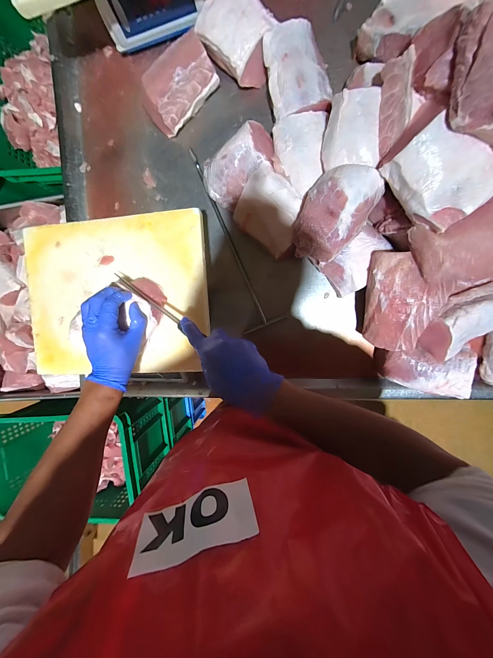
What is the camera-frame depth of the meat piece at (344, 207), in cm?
46.4
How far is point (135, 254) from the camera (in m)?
0.479
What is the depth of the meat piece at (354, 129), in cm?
44.4
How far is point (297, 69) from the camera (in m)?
0.471
